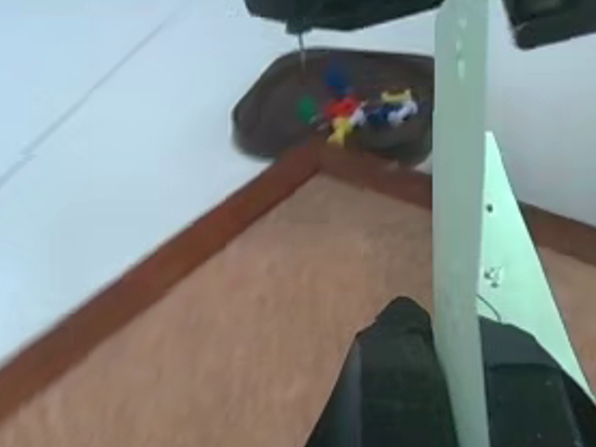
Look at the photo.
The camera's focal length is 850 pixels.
From the camera, how far is the tray @ (321, 112), in cm?
Somewhere near 37.7 cm.

Could you tell me how far apart the surface at (308, 241) and the tray @ (321, 112) really are, in cm?
Best guess: 9.6 cm.

Between the surface at (308, 228) and the surface at (409, 379), how far is it, in cm?
Close to 23.3 cm.

What's the distance from my viewpoint to the surface at (308, 228), in cm?
Somewhere near 30.5 cm.

Which of the surface at (409, 379) and the surface at (541, 7) is at the greater distance from the camera?
The surface at (541, 7) is deeper.

How far do you reckon the surface at (246, 396) is from the surface at (558, 35), in cm?
approx 13.7 cm

In terms of distance from the camera, does the surface at (308, 241) exceed the surface at (246, 396)? Answer yes or no.
Yes

does the surface at (302, 170) exceed 20 cm in distance from the camera
Answer yes or no.
Yes

